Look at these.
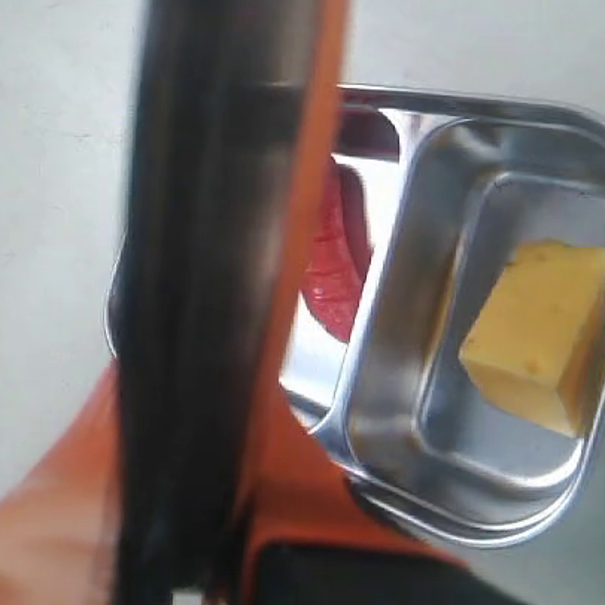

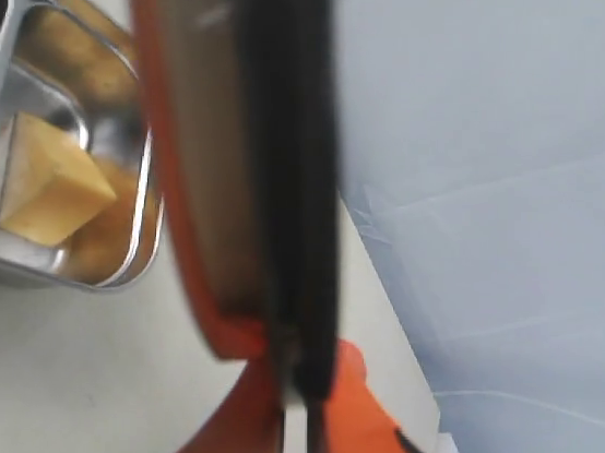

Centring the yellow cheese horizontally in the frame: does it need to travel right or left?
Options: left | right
right
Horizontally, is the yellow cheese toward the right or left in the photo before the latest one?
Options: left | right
right
